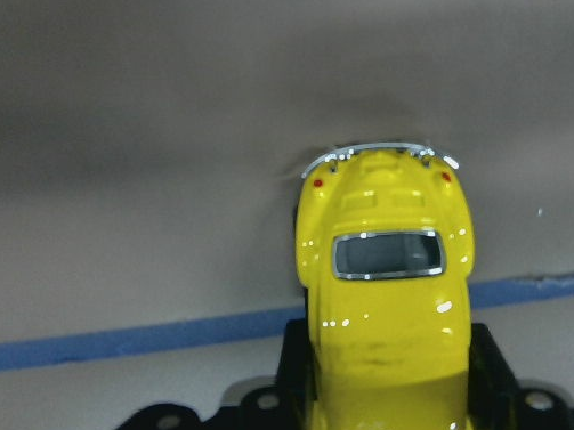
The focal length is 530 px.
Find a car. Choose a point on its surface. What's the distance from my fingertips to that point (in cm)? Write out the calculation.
Where the fingertips would meet: pixel (385, 353), depth ≈ 16.0 cm
Car: pixel (385, 250), depth ≈ 13.3 cm
Ahead = object depth − fingertip depth = 13.3 − 16.0 = -2.7 cm
Right of the fingertips ≈ -0.2 cm
Down from the fingertips ≈ -3.6 cm
Total distance = √(ahead² + right² + down²) = √((-2.7)² + (-0.2)² + (-3.6)²) = 4.5 cm
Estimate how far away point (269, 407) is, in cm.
11.0
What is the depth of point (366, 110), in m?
0.14
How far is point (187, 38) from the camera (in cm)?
13.2
